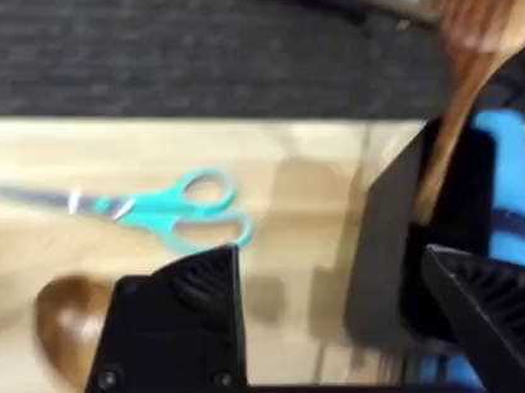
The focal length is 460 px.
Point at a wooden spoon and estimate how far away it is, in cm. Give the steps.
Position in the image: (73, 301)
Endpoints: (52, 370), (80, 275)
Span in the image = √((80 - 52)² + (370 - 275)²) = 99 px
Actual span ≈ 6.7 cm
Depth = focal length × actual span / span in the image = 460 × 6.7 / 99 = 31.1 cm
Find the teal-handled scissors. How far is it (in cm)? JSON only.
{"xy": [156, 212], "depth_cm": 37.1}
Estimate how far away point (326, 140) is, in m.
0.440
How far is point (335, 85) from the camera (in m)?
1.599
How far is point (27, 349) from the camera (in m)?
0.331
